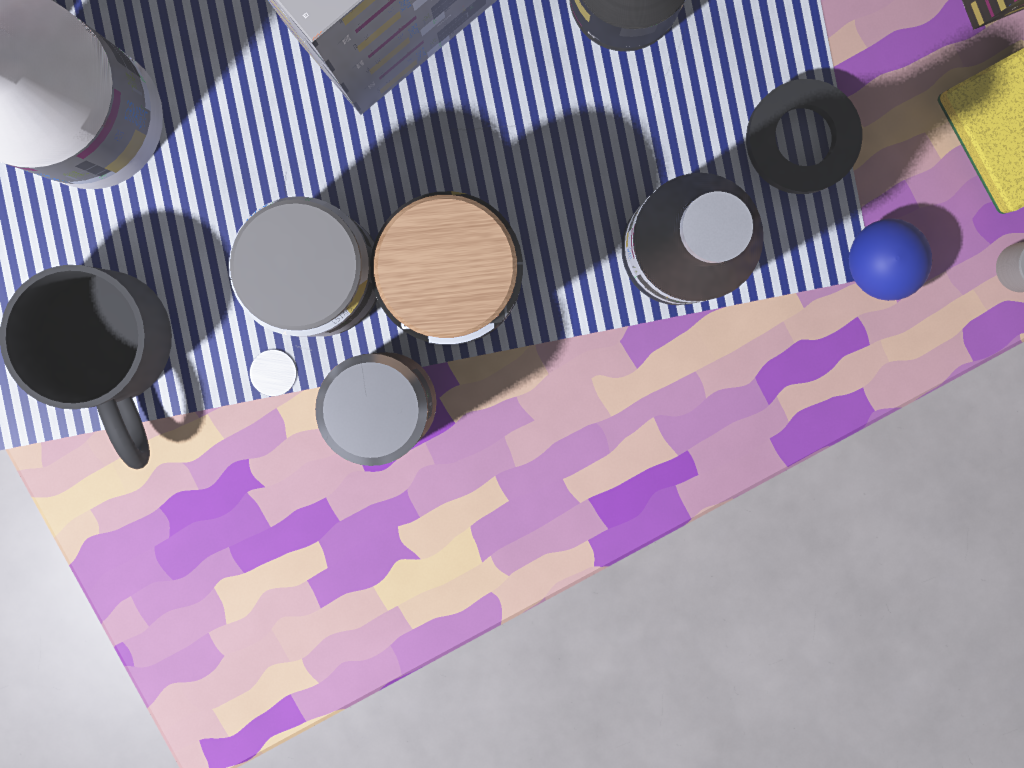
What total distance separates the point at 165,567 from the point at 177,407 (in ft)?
0.28

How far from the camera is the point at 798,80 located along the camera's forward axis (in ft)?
3.82

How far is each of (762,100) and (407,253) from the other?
0.757 ft

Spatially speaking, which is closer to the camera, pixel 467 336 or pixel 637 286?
pixel 467 336

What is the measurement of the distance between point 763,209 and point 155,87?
0.33 meters

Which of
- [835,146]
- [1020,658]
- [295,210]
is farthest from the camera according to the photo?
[1020,658]

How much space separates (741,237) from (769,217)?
0.23 metres

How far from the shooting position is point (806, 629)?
1941 mm

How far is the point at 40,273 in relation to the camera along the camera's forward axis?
43.23 inches

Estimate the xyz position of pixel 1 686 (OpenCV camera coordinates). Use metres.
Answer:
(-0.443, 0.262, 1.942)

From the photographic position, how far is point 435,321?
105.0cm

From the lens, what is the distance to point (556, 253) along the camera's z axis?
3.892ft

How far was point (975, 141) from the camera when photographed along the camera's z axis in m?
1.16

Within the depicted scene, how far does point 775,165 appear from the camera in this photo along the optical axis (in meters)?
1.17

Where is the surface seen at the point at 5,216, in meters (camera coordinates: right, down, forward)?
(-0.268, -0.089, 1.186)

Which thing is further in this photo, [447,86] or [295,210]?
[447,86]

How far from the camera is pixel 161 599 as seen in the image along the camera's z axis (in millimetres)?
1190

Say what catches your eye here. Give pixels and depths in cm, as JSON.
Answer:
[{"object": "coin", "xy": [273, 372], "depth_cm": 118.6}, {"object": "mug", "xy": [89, 347], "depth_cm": 118.3}]
